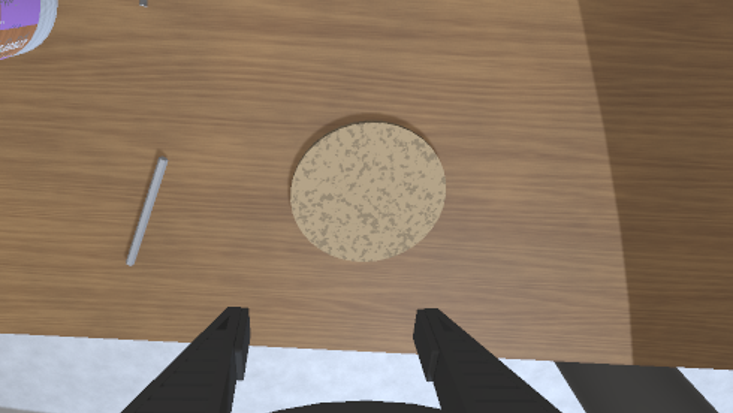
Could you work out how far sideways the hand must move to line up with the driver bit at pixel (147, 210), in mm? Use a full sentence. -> Centering the tool tip on the driver bit at pixel (147, 210) calls for a sideways translation of 102 mm left.
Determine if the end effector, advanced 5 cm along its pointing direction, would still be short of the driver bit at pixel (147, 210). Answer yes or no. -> yes
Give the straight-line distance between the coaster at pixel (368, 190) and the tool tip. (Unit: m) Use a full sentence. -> The separation between the fingertips and the coaster at pixel (368, 190) measures 0.121 m.
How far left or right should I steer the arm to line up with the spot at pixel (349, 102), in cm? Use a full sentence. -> The left-right offset of the spot at pixel (349, 102) with respect to the end effector is 1.5 cm right.
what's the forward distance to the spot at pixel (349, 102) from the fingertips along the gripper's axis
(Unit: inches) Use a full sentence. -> Only counting the approach direction, the spot at pixel (349, 102) is forward of the fingertip plane by 4.7 in.
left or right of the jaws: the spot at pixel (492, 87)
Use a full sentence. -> In the photo, the spot at pixel (492, 87) is found to the right of the gripper.
